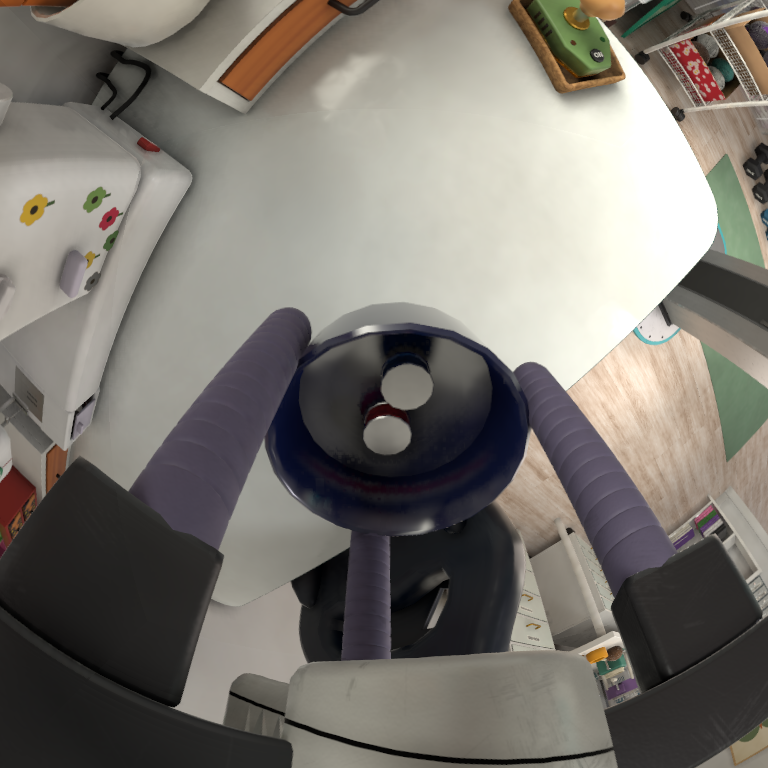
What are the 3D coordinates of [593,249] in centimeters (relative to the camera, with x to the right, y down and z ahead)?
(21.0, -13.5, 29.1)

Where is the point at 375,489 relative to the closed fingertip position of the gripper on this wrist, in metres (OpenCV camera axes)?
(-0.010, 0.039, 0.014)

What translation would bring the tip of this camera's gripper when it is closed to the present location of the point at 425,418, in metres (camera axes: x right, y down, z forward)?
(0.013, 0.006, 0.013)

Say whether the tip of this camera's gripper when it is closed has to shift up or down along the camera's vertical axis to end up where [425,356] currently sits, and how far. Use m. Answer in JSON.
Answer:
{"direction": "up", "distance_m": 0.020}

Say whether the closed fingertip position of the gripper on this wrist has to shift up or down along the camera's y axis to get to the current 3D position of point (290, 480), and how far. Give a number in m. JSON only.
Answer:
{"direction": "down", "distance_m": 0.027}

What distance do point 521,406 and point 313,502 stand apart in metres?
0.085

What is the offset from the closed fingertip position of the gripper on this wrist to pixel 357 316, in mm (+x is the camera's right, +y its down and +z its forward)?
(-14, -31, -29)

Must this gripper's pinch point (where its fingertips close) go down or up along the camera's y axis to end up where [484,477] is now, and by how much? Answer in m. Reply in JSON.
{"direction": "down", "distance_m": 0.029}

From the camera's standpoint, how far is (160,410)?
0.388 m

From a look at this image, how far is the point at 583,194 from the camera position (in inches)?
10.43

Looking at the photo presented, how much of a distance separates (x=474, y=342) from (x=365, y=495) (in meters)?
0.088

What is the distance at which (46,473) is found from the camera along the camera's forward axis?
364 mm

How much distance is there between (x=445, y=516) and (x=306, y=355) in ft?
0.288

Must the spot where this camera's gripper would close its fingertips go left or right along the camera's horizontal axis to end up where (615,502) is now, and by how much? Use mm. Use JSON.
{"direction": "right", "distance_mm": 46}

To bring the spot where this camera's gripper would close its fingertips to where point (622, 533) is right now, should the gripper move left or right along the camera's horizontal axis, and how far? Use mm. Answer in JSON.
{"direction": "right", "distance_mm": 44}

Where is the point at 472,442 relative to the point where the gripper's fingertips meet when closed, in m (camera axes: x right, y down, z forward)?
(0.034, 0.017, 0.012)

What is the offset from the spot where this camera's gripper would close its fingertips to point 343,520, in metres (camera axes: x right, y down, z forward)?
(-0.022, 0.046, -0.006)

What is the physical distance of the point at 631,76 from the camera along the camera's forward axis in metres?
0.192

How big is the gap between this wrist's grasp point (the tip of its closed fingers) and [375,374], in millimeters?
16

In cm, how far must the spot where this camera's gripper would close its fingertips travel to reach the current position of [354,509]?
4.7
